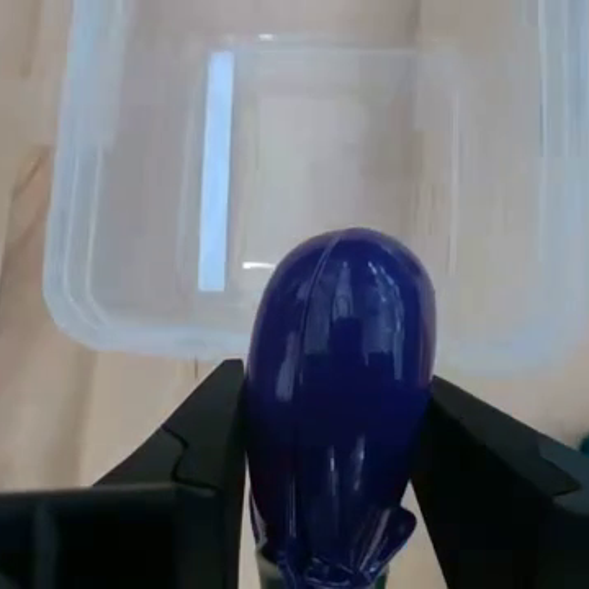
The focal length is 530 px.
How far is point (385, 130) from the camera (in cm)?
23.7
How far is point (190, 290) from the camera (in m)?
0.24
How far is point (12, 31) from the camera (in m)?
0.26
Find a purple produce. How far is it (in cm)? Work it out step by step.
Pixel: (342, 354)
Opposite edges: (245, 400), (424, 419)
Size in pixels = √((424 - 245)² + (419 - 400)²) = 180 px
Physical size ≈ 3.0 cm
Depth = focal length × physical size / size in pixels = 530 × 3.0 / 180 = 8.8 cm
